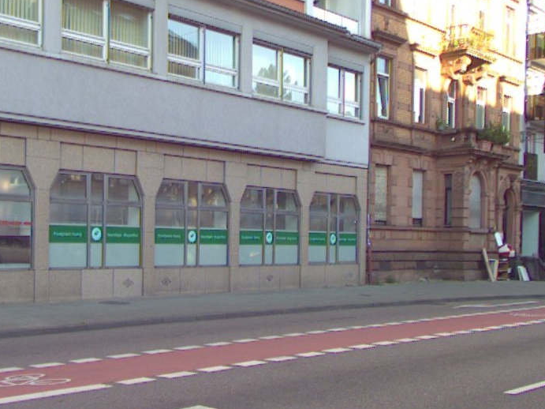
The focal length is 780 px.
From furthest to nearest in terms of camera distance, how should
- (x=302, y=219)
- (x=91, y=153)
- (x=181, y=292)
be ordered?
(x=302, y=219) → (x=181, y=292) → (x=91, y=153)

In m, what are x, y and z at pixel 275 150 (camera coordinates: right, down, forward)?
(0.02, -1.55, 23.84)

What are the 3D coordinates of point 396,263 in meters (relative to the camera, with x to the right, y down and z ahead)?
(4.32, 2.07, 29.63)

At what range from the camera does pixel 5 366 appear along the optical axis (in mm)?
9425

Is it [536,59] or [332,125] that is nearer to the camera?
[332,125]

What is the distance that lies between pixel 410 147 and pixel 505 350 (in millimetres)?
18849

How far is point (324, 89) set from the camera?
25.6 metres

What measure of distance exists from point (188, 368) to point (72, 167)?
9668mm

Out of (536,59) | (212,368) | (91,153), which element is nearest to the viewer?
(212,368)

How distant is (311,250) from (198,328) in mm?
11752

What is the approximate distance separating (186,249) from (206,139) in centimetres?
292

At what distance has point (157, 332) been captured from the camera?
13679 mm

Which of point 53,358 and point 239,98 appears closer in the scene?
point 53,358

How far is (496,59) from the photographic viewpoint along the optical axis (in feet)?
120

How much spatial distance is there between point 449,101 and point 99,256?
18619 mm

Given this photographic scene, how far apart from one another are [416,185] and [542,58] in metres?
12.3

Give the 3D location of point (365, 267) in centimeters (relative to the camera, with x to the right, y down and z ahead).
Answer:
(309, 210, 2805)

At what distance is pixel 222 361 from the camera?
10476 mm

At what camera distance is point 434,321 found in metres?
16.7

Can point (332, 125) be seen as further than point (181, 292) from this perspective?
Yes

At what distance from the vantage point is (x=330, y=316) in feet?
58.1

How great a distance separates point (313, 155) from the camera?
2537cm

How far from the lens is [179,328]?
14399 millimetres
